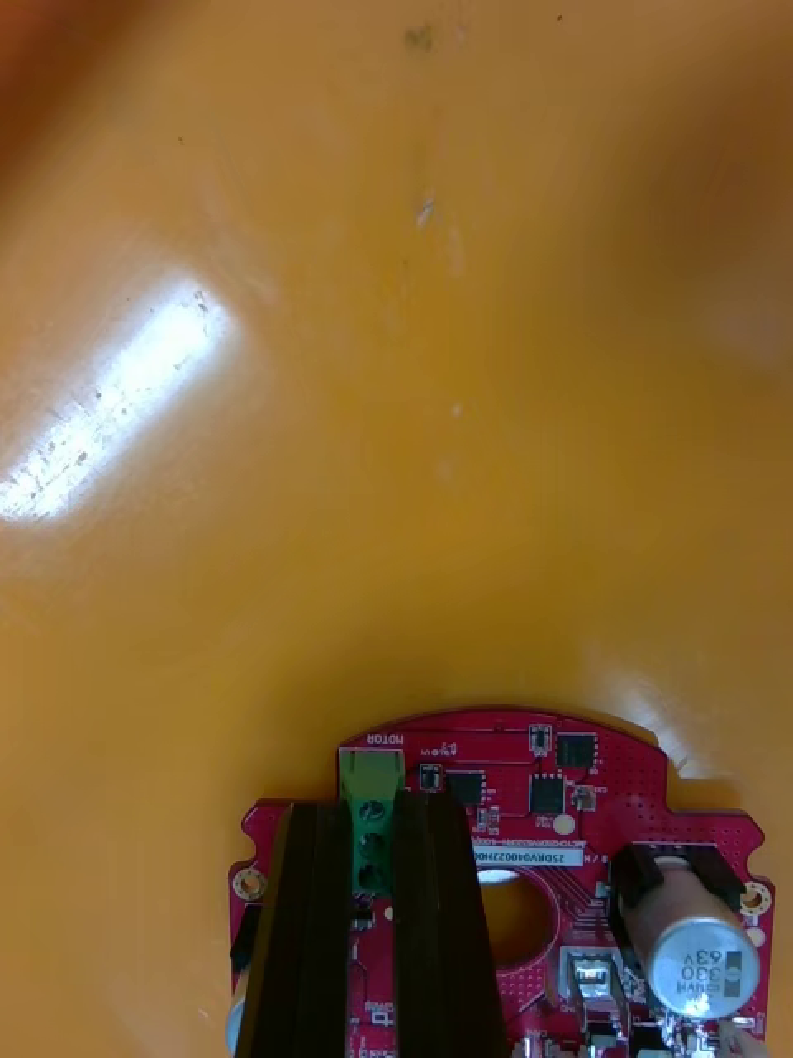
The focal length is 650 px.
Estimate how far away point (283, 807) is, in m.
0.11
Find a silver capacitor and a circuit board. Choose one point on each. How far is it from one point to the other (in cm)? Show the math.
Silver capacitor: at (686, 946), depth ≈ 9.1 cm
Circuit board: at (560, 805), depth ≈ 10.4 cm
Difference across the image ≈ 2.0 cm
Depth difference = 10.4 − 9.1 = 1.3 cm
Distance = √(difference across the image² + depth difference²) = √(2.0² + 1.3²) = 2.4 cm
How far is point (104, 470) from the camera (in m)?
0.10
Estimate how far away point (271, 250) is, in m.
0.09
